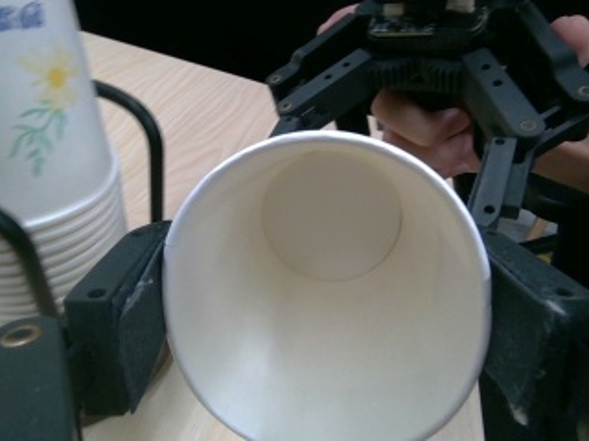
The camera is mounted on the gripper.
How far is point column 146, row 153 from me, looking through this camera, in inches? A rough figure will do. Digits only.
14

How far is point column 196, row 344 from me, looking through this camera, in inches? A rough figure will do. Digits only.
3

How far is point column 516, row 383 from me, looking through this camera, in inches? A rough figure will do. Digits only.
3

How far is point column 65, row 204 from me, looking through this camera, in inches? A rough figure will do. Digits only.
5

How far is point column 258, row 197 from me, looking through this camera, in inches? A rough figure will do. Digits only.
5

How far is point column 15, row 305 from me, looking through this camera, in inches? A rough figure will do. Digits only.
5

